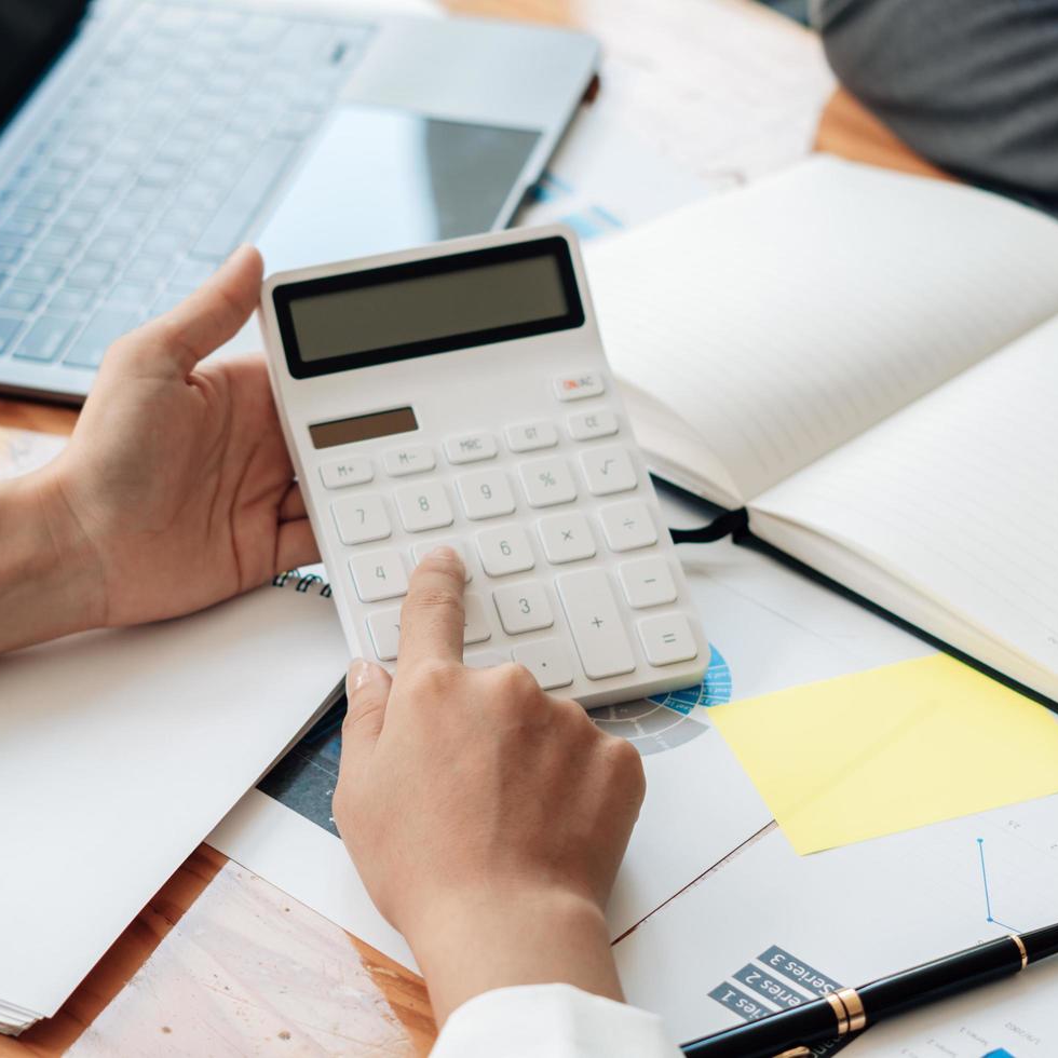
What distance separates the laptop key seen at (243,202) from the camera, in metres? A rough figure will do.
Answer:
It's 0.80 metres away.
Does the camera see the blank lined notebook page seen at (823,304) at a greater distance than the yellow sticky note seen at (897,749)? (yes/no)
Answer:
yes
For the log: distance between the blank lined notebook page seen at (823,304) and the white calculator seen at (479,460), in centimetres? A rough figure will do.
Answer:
Just about 15 centimetres.
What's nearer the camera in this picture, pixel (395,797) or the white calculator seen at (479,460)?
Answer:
Should be pixel (395,797).
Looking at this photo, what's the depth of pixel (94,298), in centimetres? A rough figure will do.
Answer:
That's 75 centimetres.
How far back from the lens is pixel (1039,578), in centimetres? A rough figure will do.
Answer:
Pixel (1039,578) sits about 62 centimetres away.
